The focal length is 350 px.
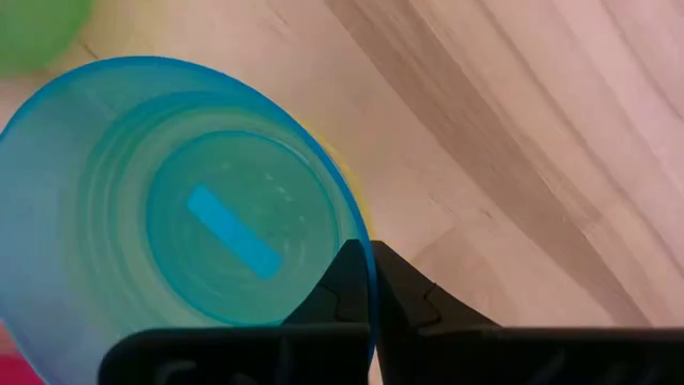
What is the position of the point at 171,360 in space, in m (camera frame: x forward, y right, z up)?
(0.036, -0.018, -0.017)

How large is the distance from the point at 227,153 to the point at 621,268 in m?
0.206

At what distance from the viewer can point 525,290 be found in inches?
7.22

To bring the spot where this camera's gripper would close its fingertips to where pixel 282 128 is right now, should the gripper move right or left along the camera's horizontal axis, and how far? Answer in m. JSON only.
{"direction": "left", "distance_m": 0.034}

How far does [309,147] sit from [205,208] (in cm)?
5.5

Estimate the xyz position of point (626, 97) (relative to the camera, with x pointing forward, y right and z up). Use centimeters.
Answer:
(16.0, 13.3, 4.5)

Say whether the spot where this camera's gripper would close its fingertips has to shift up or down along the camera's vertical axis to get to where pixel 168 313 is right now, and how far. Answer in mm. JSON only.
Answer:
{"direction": "down", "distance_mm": 36}

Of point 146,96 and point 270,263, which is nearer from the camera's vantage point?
point 146,96

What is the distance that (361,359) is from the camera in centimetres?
3.6

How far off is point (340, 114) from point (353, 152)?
0.73 inches

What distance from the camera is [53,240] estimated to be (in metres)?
0.142

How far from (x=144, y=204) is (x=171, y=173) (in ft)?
0.061

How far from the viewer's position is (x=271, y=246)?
0.159 m

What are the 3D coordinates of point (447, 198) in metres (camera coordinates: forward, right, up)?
(0.172, 0.053, -0.002)

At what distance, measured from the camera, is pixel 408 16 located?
0.153 meters

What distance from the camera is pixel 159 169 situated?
14.8 centimetres

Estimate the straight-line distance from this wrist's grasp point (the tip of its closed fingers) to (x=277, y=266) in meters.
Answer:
0.065

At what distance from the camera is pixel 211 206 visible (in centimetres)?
15.6

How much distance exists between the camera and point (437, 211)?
0.569ft

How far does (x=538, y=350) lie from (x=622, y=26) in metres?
0.181

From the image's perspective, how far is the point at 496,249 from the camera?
0.584ft

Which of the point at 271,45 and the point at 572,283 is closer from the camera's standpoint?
the point at 271,45

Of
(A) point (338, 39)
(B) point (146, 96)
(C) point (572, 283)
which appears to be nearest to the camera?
(B) point (146, 96)

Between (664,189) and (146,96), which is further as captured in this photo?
(664,189)

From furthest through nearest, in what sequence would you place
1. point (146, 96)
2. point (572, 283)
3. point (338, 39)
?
1. point (572, 283)
2. point (338, 39)
3. point (146, 96)

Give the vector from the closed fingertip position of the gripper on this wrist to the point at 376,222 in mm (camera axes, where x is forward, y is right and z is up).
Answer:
(66, 8, 4)
